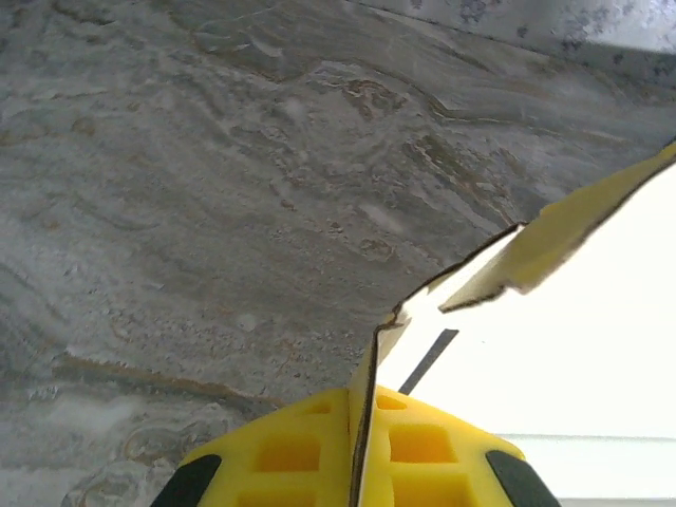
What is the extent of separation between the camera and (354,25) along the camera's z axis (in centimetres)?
38.5

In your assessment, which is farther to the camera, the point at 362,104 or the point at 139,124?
the point at 362,104

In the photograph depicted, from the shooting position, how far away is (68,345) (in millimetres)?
200

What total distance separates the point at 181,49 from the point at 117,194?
0.142 m

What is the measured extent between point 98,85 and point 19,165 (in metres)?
0.080

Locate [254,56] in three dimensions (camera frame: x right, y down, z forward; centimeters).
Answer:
(-7.2, -15.9, 33.2)

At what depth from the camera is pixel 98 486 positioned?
176 mm

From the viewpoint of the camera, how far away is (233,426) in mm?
200

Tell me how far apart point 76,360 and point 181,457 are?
0.227 ft

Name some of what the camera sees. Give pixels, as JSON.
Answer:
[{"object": "paper box", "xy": [571, 317]}]

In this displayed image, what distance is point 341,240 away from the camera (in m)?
0.266

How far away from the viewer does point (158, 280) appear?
0.226m

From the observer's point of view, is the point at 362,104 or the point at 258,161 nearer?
the point at 258,161

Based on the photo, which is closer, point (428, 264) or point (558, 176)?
point (428, 264)

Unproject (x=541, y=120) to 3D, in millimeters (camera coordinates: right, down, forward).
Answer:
(183, -123, 381)

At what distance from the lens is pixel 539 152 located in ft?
1.172

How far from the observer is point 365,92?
342 mm

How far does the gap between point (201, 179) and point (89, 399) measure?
0.459 ft
